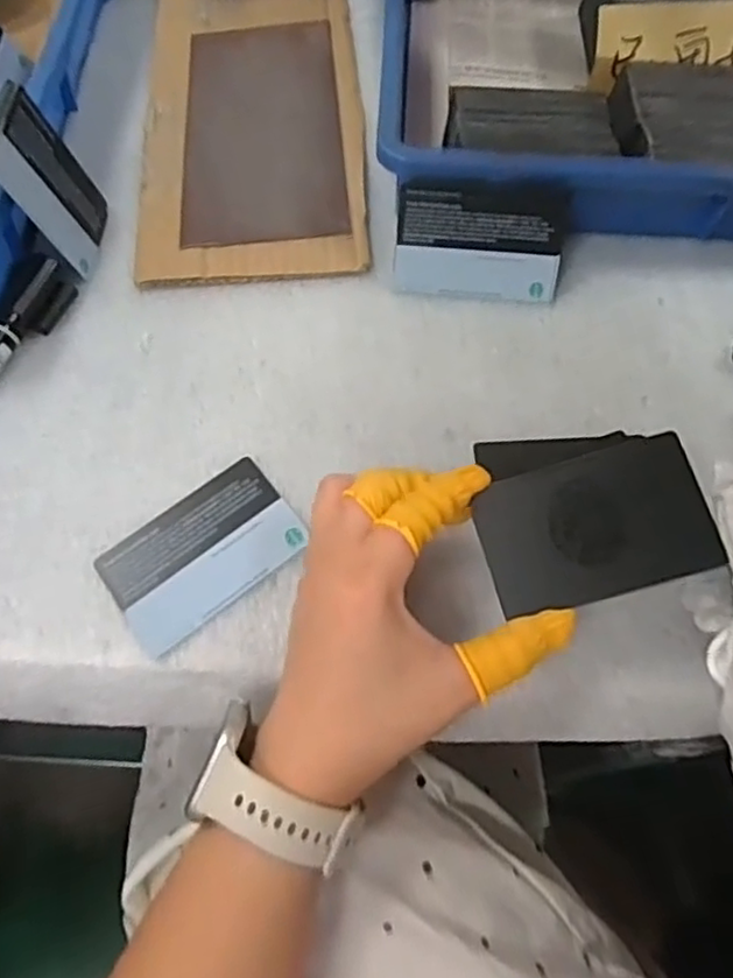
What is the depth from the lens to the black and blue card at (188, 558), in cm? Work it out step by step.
Edges: (125, 622), (285, 501)
Physical span across the view ≈ 9.1 cm
Span in pixels = √((285 − 125)² + (622 − 501)²) = 201 px
Focal length ≈ 760 px
Depth = focal length × physical span / span in pixels = 760 × 9.1 / 201 = 34.4 cm
